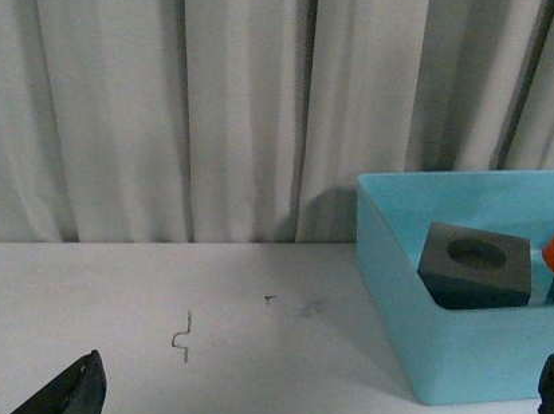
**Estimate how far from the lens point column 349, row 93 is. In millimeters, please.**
It's 537 millimetres away.

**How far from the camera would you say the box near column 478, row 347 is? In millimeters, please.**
The depth is 385 millimetres.

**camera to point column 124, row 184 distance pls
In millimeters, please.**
580 millimetres.

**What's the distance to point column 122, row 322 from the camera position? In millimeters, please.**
I'd say 506 millimetres.

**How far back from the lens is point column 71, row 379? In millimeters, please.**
It's roughly 86 millimetres from the lens.

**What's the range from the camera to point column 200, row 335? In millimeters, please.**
I'd estimate 494 millimetres.

